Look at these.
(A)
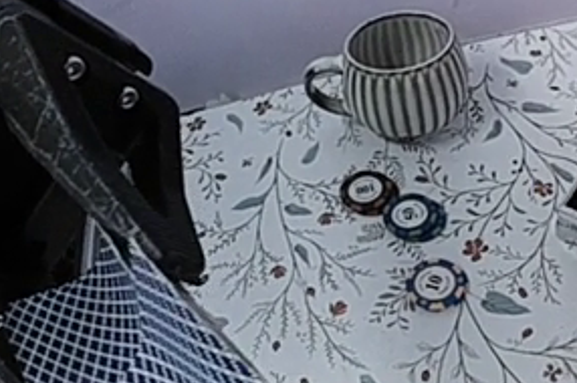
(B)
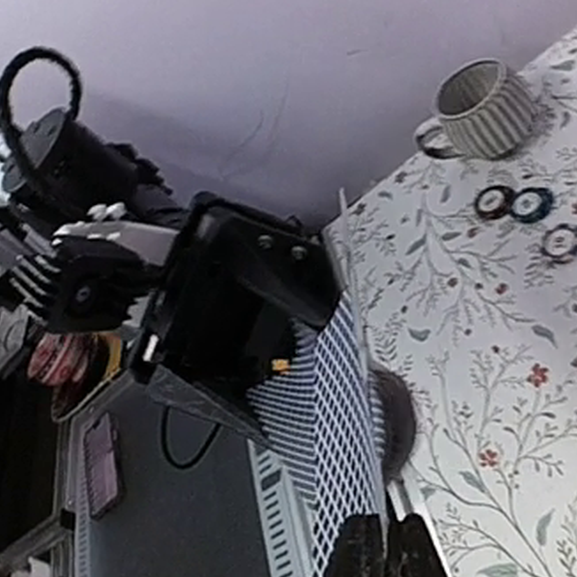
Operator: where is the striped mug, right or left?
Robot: right
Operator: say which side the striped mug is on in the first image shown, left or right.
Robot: right
